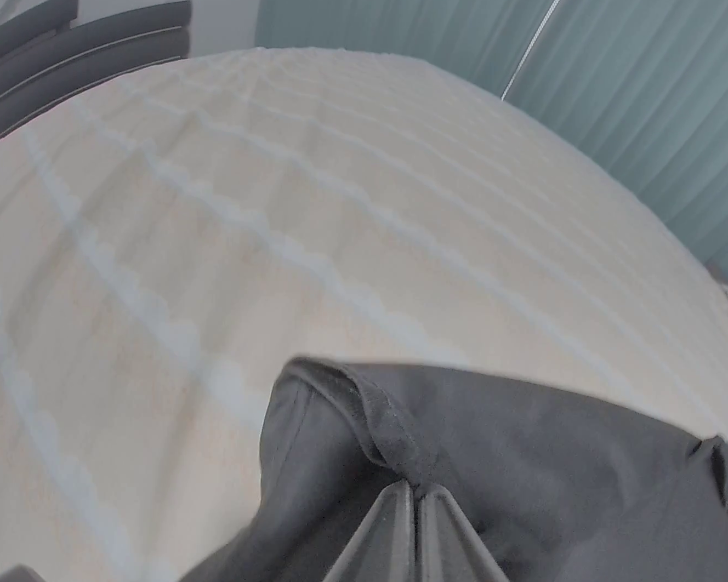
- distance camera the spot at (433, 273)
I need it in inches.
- ~7.0 inches
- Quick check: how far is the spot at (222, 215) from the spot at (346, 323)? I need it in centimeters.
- ~10.7 centimeters
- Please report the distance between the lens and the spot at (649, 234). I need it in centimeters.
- ~48.4 centimeters
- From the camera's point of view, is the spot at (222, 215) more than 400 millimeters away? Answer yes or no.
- No
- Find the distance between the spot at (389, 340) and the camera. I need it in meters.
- ~0.140 meters
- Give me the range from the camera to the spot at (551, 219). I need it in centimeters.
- ~29.2 centimeters
